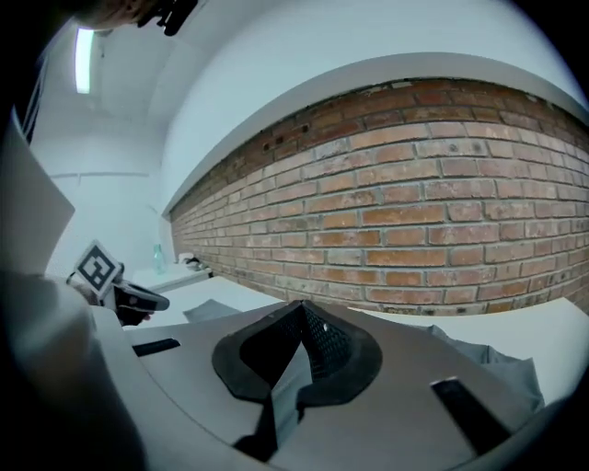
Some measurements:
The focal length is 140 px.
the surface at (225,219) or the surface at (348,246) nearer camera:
The surface at (348,246)
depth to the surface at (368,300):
394 mm
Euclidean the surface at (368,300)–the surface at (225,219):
808 mm
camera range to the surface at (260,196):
584 mm
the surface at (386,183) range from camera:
339 mm
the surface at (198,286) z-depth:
638 mm
